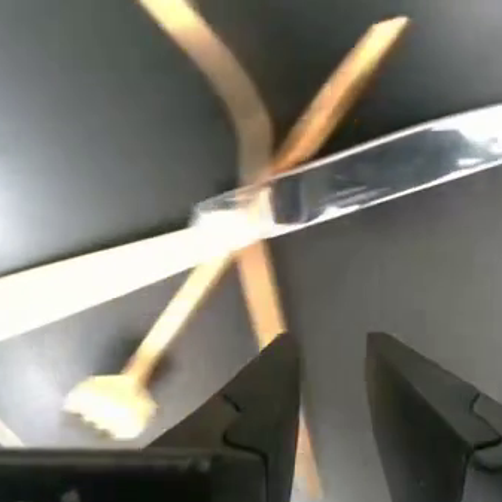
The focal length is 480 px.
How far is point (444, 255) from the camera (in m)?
0.14
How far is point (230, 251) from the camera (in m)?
0.15
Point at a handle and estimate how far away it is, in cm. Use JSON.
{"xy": [30, 298], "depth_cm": 17.3}
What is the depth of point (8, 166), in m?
0.15
